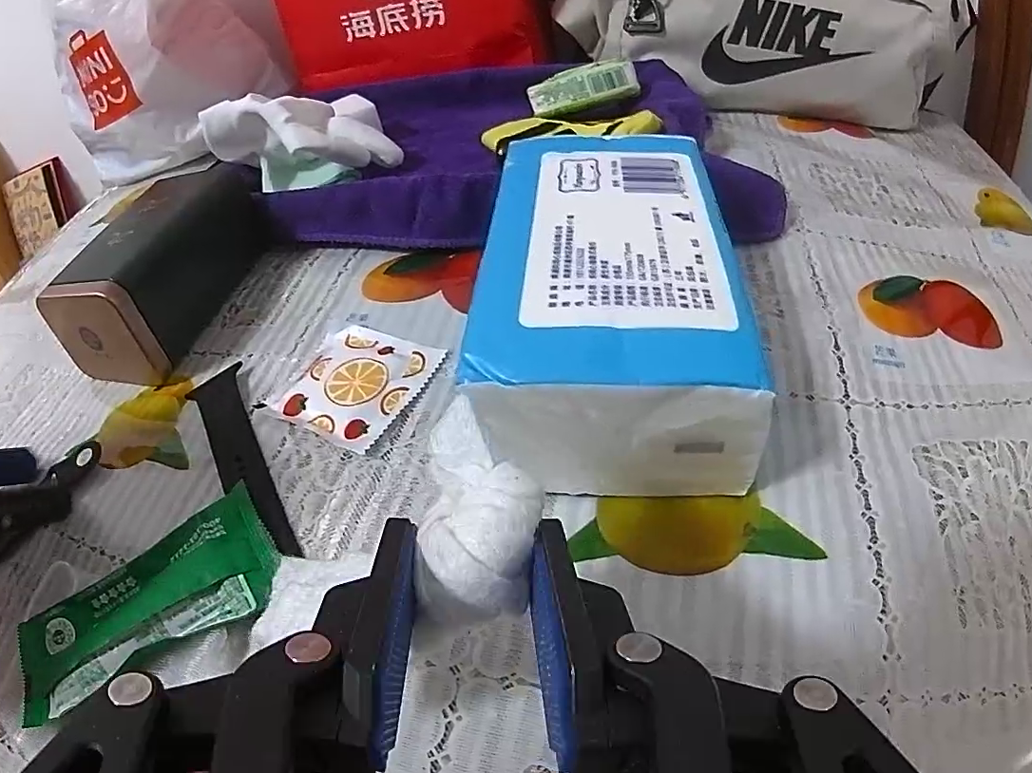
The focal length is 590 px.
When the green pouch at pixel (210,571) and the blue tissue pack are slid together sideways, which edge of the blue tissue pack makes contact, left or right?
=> left
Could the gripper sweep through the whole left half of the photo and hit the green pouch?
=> yes
